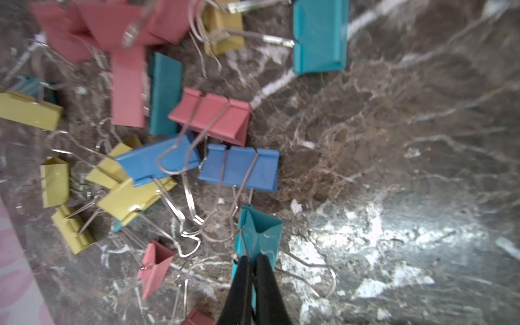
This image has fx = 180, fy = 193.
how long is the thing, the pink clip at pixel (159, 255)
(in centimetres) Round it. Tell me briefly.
It's 5 centimeters long.

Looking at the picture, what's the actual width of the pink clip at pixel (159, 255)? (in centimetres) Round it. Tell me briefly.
Approximately 2 centimeters.

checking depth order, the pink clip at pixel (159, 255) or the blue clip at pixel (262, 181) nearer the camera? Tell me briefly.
That's the blue clip.

